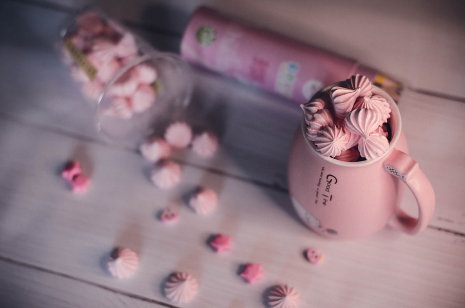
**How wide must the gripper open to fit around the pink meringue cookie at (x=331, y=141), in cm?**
2.3 cm.

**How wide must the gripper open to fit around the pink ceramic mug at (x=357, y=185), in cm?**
12.4 cm.

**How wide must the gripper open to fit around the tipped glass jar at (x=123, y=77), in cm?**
8.4 cm.

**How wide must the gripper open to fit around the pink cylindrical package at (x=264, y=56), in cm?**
5.5 cm.

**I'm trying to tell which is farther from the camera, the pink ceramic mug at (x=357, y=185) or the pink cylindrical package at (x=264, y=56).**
The pink cylindrical package.

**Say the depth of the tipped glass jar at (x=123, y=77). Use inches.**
24.0 in.

